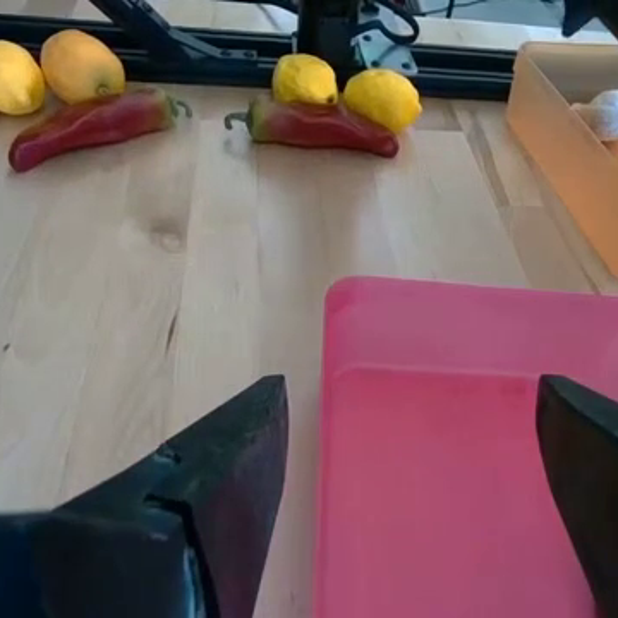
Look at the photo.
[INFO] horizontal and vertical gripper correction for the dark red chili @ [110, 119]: 0.200 m left and 0.040 m up
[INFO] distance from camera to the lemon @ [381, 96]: 0.467 m
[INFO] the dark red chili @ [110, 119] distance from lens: 0.422 m
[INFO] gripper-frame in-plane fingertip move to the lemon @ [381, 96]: 0.008 m right and 0.055 m up
